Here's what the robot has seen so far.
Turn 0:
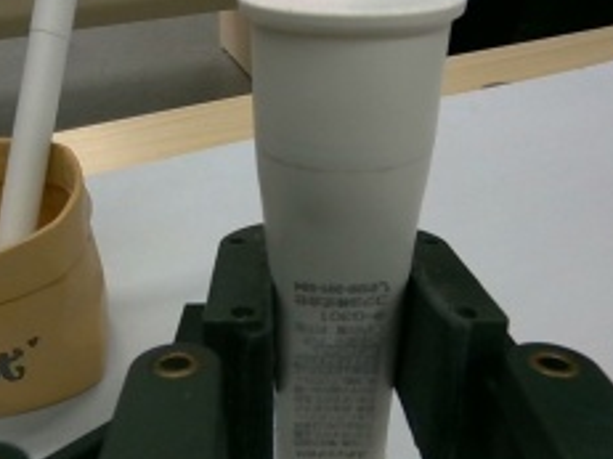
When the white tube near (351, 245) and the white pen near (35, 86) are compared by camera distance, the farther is the white pen.
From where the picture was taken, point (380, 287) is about 8.2cm away.
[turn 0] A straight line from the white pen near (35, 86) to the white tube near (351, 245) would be 14.7cm long.
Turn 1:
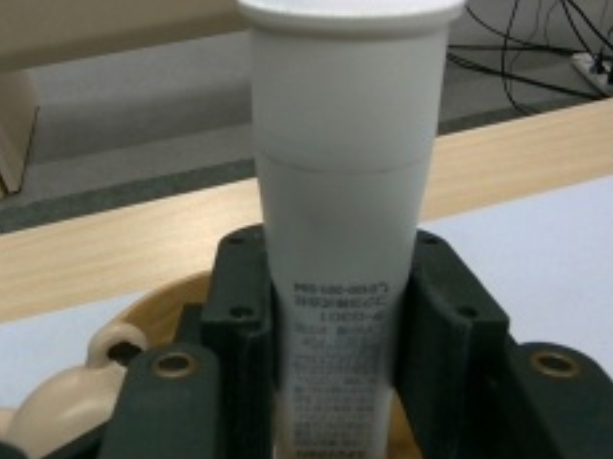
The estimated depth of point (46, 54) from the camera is 135.7cm.
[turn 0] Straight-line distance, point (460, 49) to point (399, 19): 153.1cm.
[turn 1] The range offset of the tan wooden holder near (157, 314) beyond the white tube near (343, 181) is 5.0cm.
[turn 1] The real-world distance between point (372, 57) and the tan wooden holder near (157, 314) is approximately 7.9cm.
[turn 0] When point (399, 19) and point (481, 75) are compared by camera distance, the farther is point (481, 75).
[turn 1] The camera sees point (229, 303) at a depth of 7.9cm.
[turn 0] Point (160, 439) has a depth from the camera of 5.7cm.
